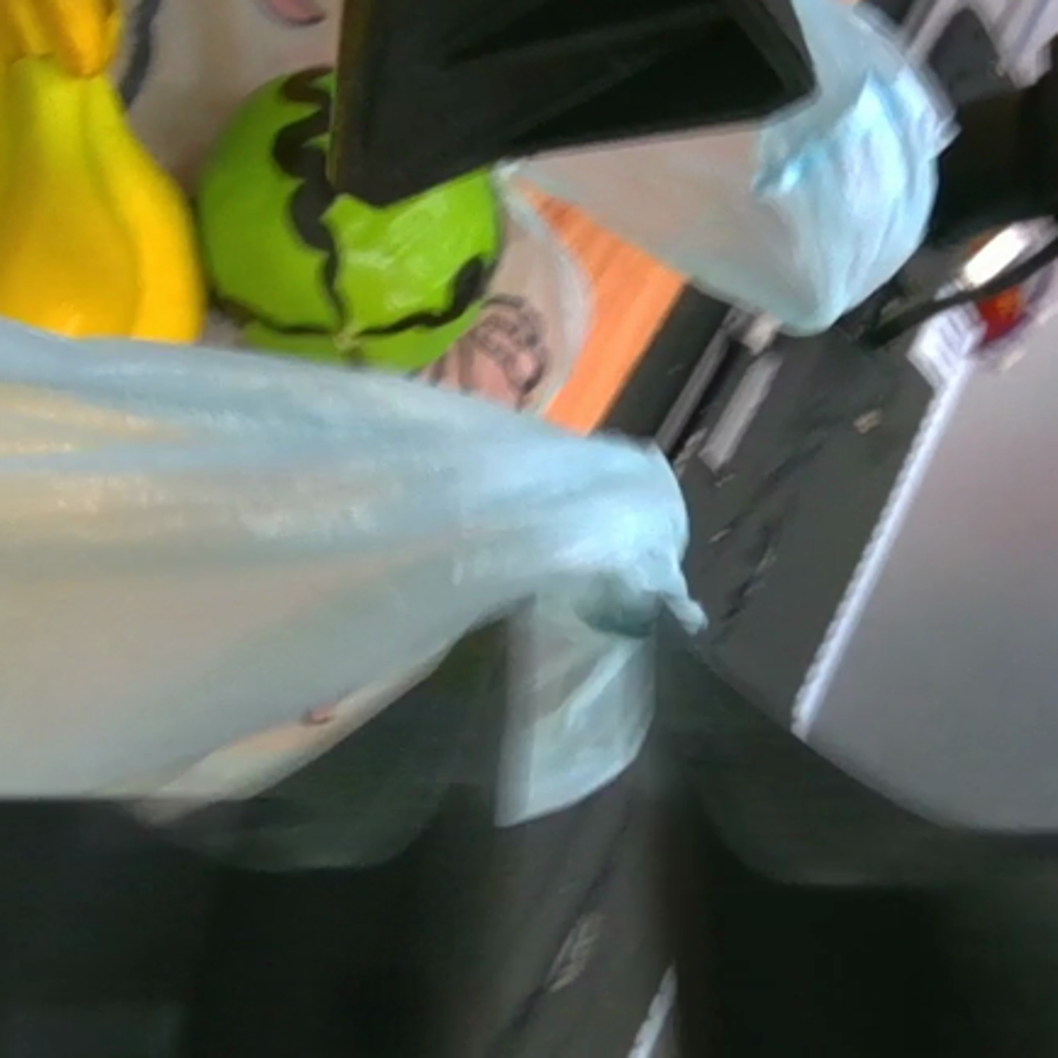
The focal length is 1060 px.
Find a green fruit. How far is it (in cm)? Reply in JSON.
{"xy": [347, 279], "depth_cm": 25.3}
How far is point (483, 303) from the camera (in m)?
0.279
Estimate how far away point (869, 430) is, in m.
0.489
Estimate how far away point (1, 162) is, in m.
0.231
